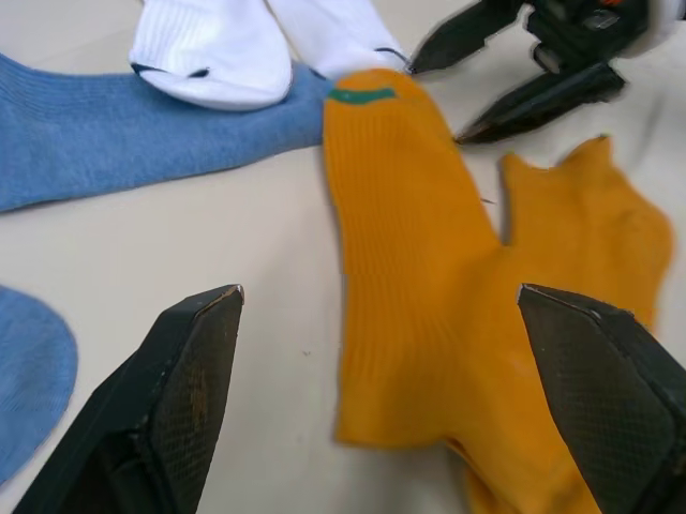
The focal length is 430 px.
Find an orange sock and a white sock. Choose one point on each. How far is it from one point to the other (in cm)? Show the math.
Orange sock: pixel (440, 366), depth ~ 14.8 cm
White sock: pixel (215, 54), depth ~ 22.1 cm
Gap across the image ~ 17.7 cm
Depth gap = 22.1 - 14.8 = 7.3 cm
Straight-line distance = sqrt(gap across the image**2 + depth gap**2) = sqrt(17.7**2 + 7.3**2) = 19.1 cm
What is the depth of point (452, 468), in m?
0.14
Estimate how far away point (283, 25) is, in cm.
26.7
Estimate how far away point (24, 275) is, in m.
0.15
